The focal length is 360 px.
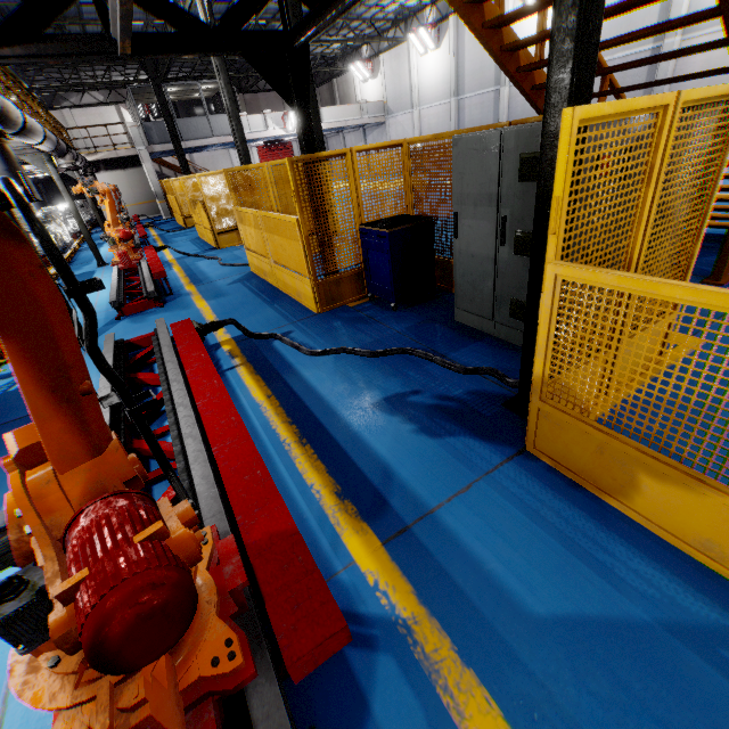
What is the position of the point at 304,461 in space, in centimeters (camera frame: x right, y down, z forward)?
(-51, 84, 313)

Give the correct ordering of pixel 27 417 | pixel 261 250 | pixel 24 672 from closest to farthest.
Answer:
pixel 24 672 < pixel 27 417 < pixel 261 250

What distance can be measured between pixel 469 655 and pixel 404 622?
35 cm

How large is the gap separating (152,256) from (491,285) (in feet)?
28.5

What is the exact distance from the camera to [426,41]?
2298 cm

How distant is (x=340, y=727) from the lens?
5.43 ft

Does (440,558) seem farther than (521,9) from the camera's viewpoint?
No

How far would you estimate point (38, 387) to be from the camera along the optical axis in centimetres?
132

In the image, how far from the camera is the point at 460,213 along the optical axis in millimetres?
4223

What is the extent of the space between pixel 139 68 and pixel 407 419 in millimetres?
32828

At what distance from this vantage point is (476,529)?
2.38 m

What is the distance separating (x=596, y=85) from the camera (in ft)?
55.1

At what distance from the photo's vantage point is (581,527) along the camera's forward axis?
2.29m

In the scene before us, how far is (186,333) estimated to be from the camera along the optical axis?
4414 mm

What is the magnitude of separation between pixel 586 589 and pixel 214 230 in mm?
12902

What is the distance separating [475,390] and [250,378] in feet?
8.71

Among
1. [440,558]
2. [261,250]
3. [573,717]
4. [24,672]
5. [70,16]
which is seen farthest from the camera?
[70,16]

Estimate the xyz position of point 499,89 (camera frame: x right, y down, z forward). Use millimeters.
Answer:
(7615, -15518, 20562)

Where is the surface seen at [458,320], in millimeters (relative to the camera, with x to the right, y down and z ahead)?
(1289, -602, 5000)

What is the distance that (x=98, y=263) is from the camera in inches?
487

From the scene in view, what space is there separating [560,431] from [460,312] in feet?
8.58

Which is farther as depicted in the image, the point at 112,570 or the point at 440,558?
the point at 440,558

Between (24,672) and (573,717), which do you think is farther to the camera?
(573,717)
